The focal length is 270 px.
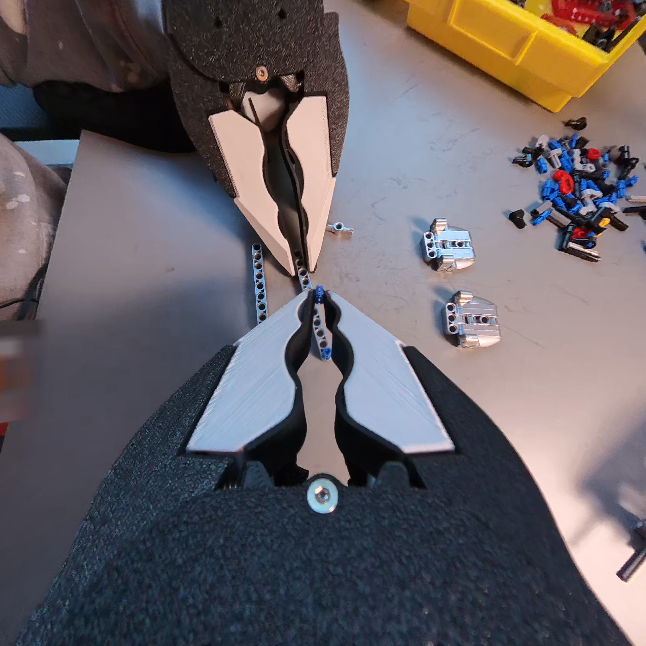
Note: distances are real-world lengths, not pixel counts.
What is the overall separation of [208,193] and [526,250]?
10.49 inches

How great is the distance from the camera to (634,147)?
0.257 metres

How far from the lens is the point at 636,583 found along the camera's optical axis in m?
0.157

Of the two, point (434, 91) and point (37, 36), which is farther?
point (434, 91)

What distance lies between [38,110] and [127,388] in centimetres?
34.7

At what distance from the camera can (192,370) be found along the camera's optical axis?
18.5 centimetres

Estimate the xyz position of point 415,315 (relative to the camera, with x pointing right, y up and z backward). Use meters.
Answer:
(0.069, 0.006, -0.202)

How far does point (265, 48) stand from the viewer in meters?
0.133

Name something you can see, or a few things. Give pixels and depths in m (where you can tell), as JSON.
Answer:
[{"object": "blue pin", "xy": [319, 293]}, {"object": "yellow bin", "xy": [507, 38], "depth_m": 0.239}, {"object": "beam", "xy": [320, 332]}]

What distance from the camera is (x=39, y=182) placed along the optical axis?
23.2cm

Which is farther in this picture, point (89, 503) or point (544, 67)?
point (544, 67)

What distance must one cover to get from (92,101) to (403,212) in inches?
10.98

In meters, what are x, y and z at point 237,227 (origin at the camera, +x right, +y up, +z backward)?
(-0.069, 0.077, -0.219)

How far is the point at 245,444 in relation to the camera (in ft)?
0.212

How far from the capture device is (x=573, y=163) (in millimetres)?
242

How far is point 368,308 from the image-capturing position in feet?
0.663

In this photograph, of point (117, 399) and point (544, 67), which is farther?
point (544, 67)

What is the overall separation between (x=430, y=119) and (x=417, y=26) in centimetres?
12.4
